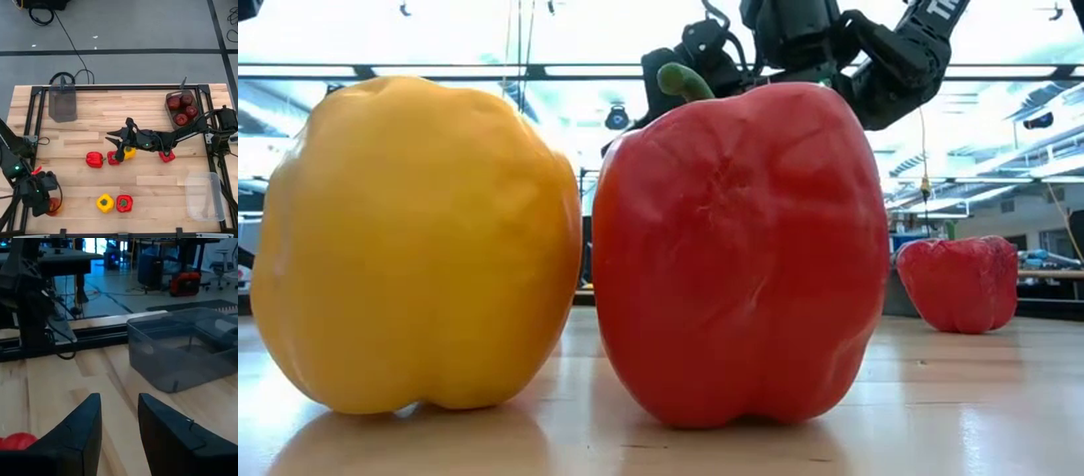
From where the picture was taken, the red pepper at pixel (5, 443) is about 20.0 cm away.
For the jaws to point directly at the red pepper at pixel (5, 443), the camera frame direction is down.
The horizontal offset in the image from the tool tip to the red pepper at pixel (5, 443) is 9.3 cm to the left.
